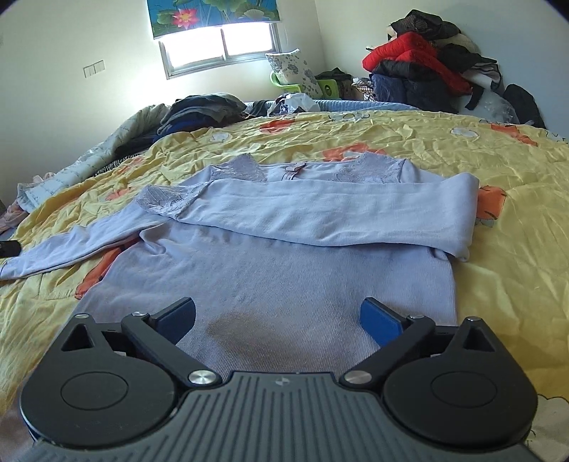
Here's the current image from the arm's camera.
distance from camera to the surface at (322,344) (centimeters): 13.0
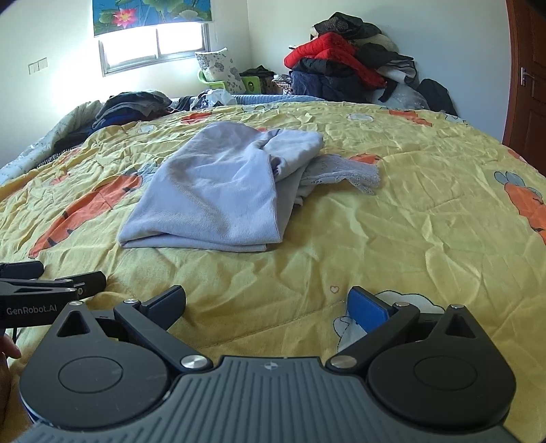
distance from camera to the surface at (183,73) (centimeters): 204.4
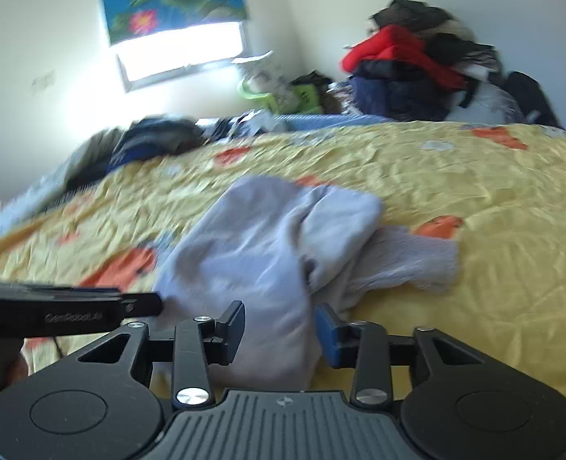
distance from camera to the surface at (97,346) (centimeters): 7.1
